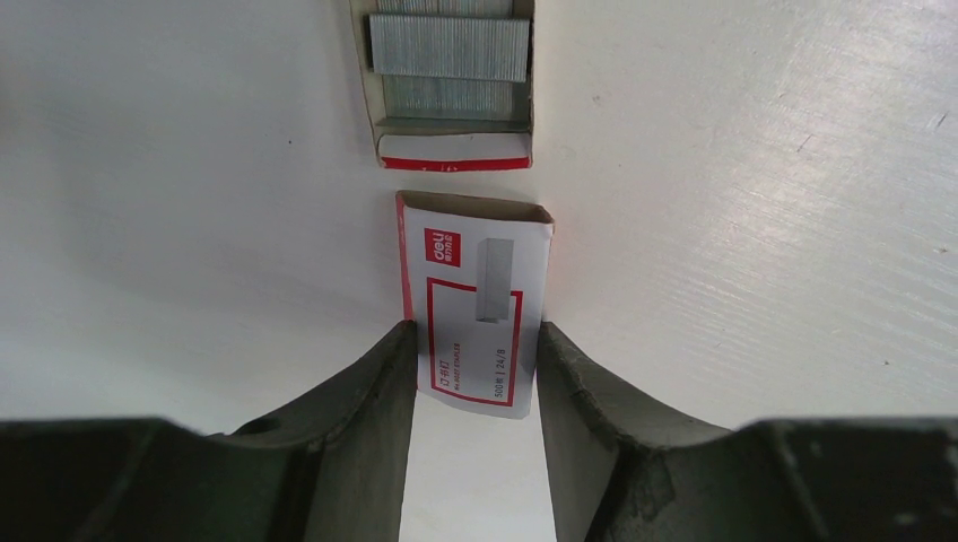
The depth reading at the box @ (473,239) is 12 centimeters.
